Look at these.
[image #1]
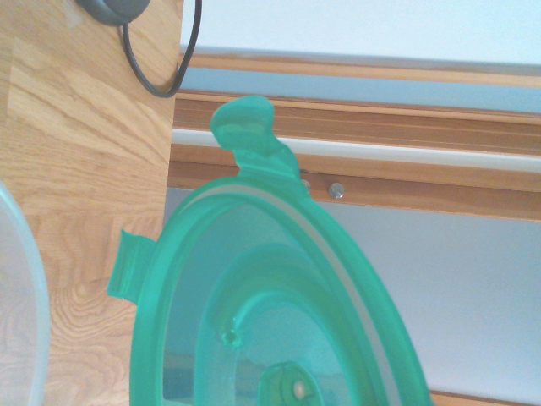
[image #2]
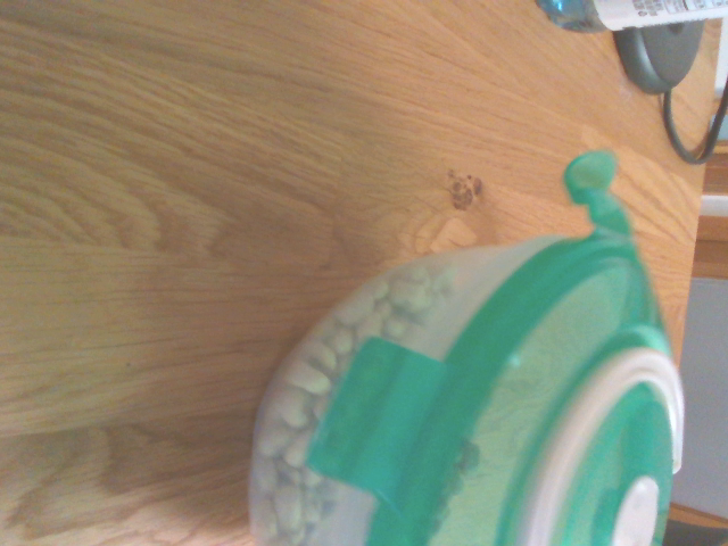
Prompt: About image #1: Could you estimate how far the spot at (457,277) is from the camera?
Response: Approx. 190.2 centimeters.

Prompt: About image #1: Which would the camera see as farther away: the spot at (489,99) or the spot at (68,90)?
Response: The spot at (489,99).

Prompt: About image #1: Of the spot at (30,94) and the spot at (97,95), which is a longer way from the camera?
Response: The spot at (97,95).

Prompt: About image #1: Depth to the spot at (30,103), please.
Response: Approx. 29.4 centimeters.

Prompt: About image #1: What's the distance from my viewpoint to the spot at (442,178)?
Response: Approx. 187.7 centimeters.

